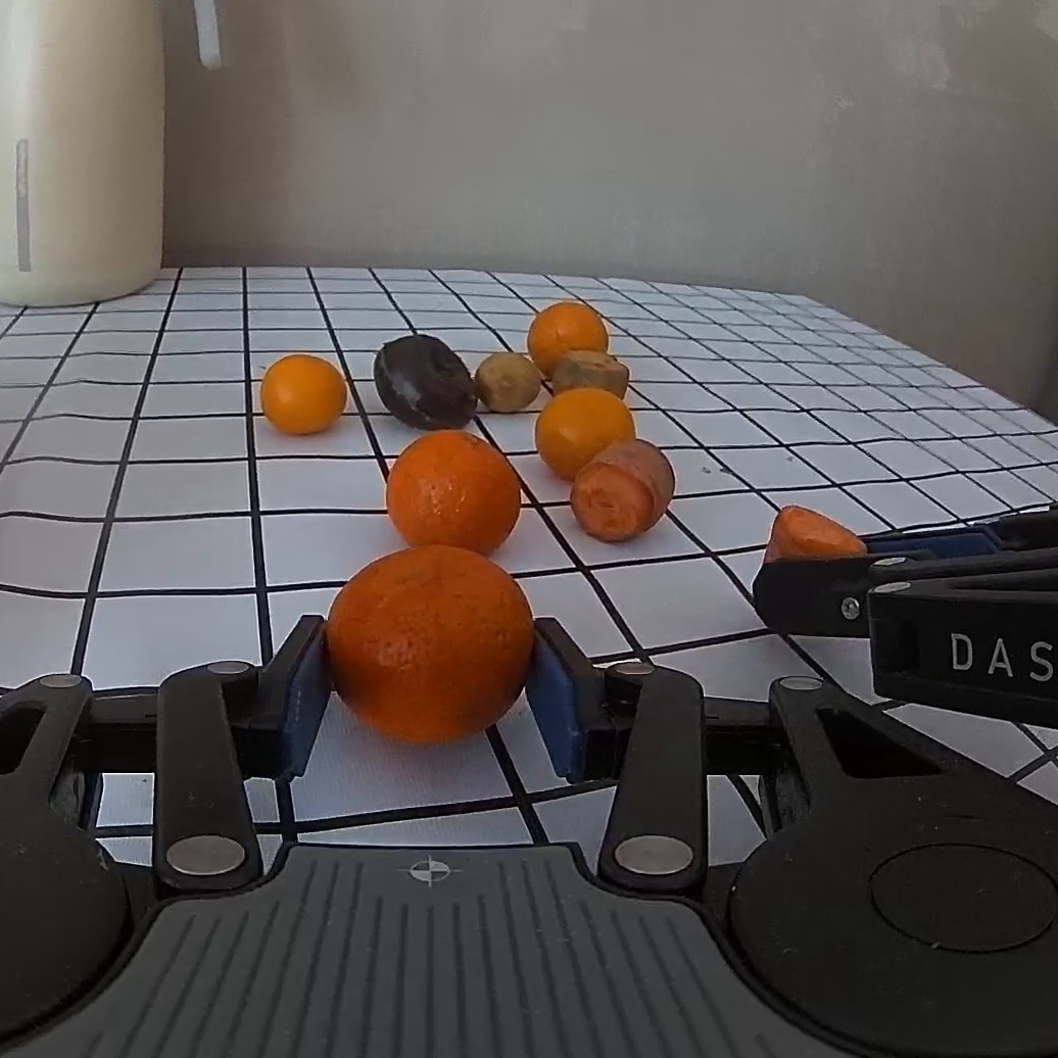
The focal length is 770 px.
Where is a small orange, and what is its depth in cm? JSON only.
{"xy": [450, 489], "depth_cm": 21.3}
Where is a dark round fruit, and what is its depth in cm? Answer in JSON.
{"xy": [422, 379], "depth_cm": 29.8}
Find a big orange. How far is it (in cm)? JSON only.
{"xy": [581, 421], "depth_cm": 26.9}
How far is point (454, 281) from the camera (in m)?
0.554
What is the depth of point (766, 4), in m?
0.577
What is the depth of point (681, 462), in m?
0.304
